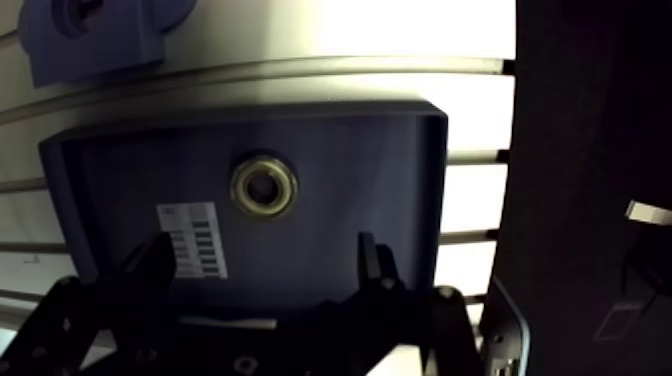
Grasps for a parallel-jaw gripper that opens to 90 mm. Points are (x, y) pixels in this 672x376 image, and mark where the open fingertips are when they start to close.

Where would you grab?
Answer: [[216, 163], [315, 205]]

